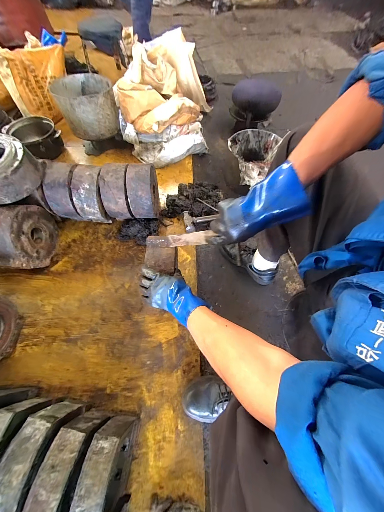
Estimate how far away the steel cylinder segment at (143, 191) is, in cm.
74.5
